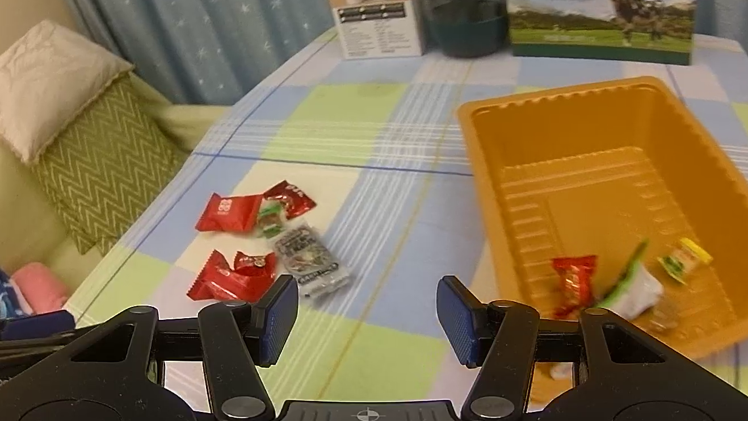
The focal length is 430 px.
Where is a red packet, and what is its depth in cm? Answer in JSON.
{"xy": [234, 214], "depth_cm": 41.9}
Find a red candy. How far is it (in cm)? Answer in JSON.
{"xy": [297, 203], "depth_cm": 42.9}
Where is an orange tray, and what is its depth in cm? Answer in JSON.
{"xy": [600, 167], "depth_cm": 36.3}
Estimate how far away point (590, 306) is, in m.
0.25
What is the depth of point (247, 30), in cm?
100.8
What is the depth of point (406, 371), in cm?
27.5
